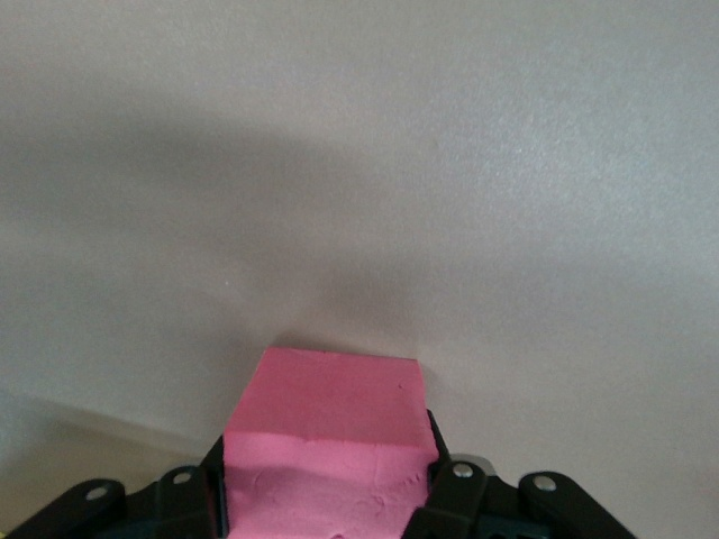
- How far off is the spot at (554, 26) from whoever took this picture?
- 145 mm
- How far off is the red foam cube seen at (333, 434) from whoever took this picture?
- 115 mm
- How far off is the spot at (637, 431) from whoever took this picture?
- 183 mm
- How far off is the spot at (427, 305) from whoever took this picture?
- 168 mm
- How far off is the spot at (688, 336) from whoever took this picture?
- 172 mm
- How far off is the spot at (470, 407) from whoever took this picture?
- 179 mm
